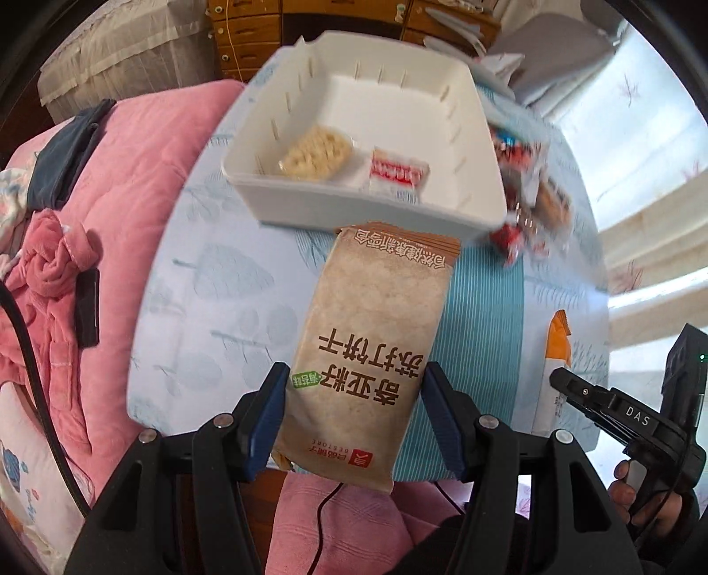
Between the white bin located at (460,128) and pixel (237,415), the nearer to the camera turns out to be pixel (237,415).
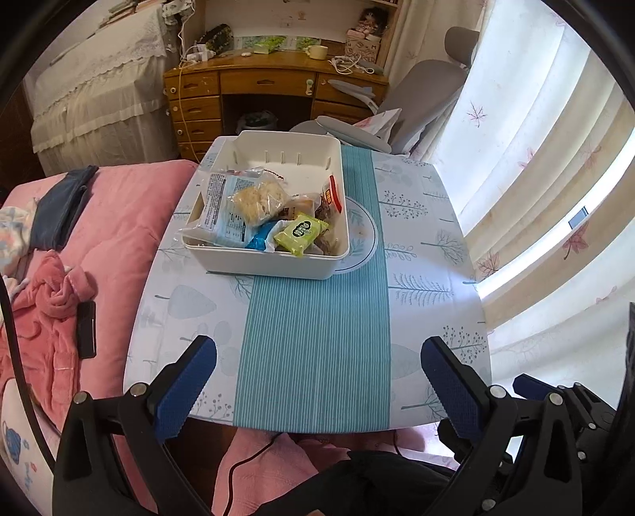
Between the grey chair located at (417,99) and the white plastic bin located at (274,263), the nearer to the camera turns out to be the white plastic bin.
